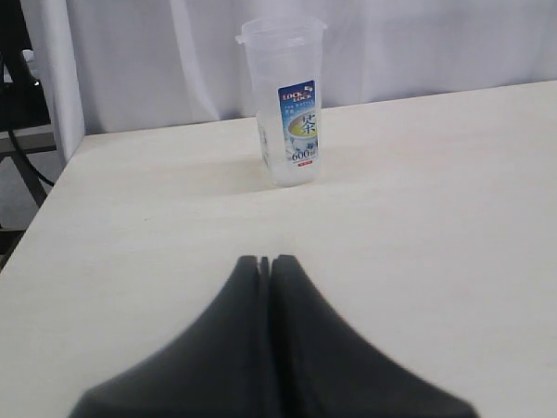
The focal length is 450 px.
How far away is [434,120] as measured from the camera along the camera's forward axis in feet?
2.016

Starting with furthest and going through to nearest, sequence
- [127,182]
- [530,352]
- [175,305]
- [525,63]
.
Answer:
1. [525,63]
2. [127,182]
3. [175,305]
4. [530,352]

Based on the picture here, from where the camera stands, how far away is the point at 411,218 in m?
0.444

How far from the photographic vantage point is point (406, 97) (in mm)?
690

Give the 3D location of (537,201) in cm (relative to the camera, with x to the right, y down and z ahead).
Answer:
(25.0, -0.8, 44.8)

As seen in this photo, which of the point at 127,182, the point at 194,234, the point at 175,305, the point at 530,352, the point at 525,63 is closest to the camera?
the point at 530,352

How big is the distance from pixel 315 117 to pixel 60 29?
1.134 ft

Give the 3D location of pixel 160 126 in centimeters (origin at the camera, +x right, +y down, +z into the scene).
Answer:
(-17.5, -12.3, 67.3)

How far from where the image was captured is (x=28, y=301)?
0.397 metres

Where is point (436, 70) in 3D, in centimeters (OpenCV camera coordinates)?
(23.4, -20.4, 67.1)

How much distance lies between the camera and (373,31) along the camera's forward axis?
62.9 centimetres

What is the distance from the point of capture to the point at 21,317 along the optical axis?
1.256 feet

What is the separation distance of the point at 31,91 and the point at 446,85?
67.1 centimetres

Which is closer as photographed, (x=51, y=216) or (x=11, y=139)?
(x=51, y=216)

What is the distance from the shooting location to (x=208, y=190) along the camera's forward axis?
1.706 feet

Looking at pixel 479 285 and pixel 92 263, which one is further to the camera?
pixel 92 263

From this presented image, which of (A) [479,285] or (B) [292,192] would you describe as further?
(B) [292,192]

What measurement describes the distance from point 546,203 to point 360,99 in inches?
12.42

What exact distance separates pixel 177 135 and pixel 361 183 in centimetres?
28.9

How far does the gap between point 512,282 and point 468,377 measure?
10.1 centimetres

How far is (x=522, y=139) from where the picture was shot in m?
0.551

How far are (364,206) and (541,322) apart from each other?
0.186 m

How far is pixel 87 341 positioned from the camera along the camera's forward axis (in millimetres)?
356
